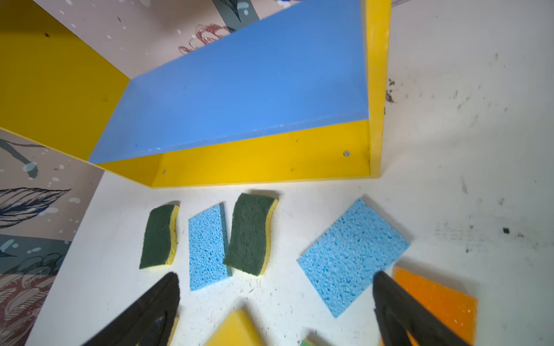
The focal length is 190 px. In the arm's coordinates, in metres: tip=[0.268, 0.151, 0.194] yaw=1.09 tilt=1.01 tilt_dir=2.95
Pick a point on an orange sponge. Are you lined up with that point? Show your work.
Orange sponge: at (440, 300)
Going straight down, the gripper lands at: (336, 282)
Error right in the image ≈ 0.100 m
Error up in the image ≈ -0.013 m
Image right, in the arm's axes = (cos(yaw), sin(yaw)) = (cos(1.09), sin(1.09)) = (0.462, 0.887)
Image up, in the arm's axes = (-sin(yaw), cos(yaw)) = (-0.887, 0.462)
Move = error right · image right + error up · image up = 0.100 · (0.462, 0.887) + (-0.013) · (-0.887, 0.462) = (0.058, 0.083) m
Goal = tip + move = (0.268, 0.151) + (0.058, 0.083) = (0.326, 0.234) m
Length of the move = √(0.058² + 0.083²) = 0.101 m
Lined up (within 0.02 m)? 0.101 ≥ 0.02, so no
